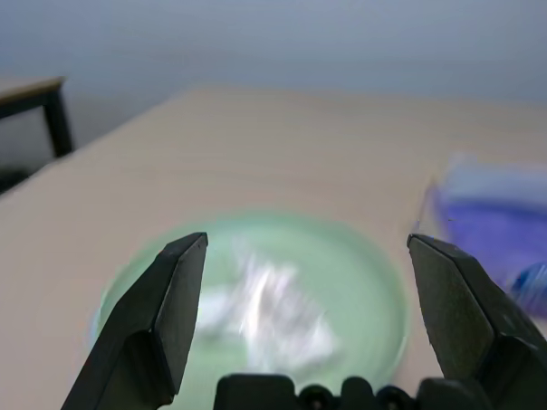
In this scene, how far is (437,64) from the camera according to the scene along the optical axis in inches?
48.53

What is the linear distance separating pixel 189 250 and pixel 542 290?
0.792ft

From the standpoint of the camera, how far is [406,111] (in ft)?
2.464

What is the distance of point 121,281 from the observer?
0.232 meters

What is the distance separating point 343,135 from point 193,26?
0.957 meters

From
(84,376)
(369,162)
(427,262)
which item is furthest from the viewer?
(369,162)

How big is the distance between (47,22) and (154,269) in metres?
1.666

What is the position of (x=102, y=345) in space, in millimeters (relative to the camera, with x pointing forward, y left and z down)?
(70, 34, 28)

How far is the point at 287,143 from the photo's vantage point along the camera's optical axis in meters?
0.561

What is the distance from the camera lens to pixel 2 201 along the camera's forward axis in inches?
15.19

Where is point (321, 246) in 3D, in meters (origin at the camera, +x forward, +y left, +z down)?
(0.276, -0.038, 0.033)

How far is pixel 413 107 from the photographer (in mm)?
792

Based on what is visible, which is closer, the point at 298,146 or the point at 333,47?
the point at 298,146

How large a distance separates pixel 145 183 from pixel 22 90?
0.760 m

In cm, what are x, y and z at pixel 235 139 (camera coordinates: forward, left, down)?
(57.7, 6.0, -10.5)

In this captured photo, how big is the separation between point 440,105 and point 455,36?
546 millimetres

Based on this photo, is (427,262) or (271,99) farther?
(271,99)

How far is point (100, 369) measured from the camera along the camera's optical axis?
6.5cm

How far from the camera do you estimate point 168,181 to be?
17.11 inches

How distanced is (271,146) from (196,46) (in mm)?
960

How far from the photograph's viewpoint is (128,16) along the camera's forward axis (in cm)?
130.3

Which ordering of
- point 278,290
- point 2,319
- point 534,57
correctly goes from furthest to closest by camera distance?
point 534,57
point 2,319
point 278,290

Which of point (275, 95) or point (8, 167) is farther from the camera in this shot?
point (8, 167)
